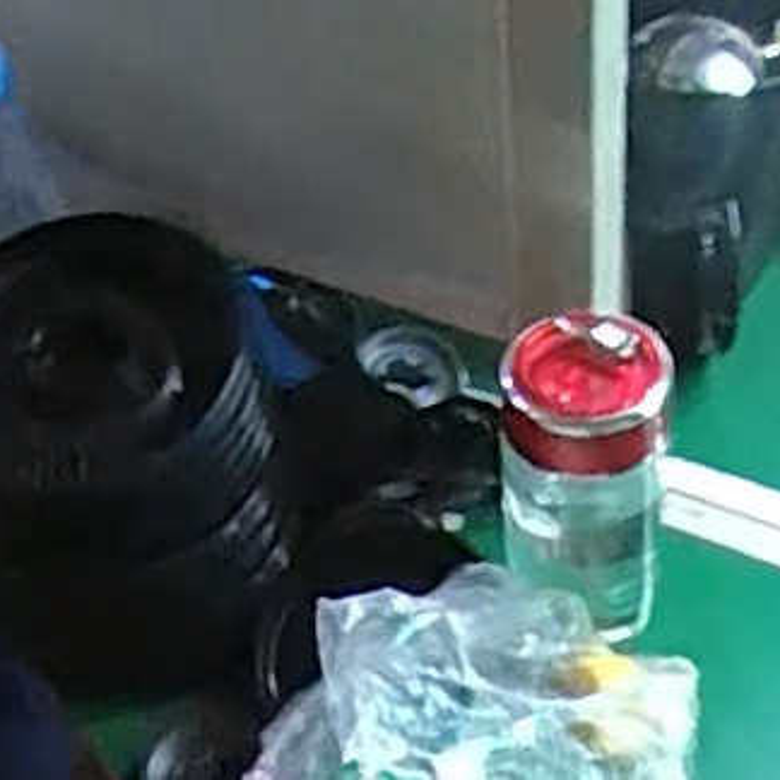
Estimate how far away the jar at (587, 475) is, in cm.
61.8
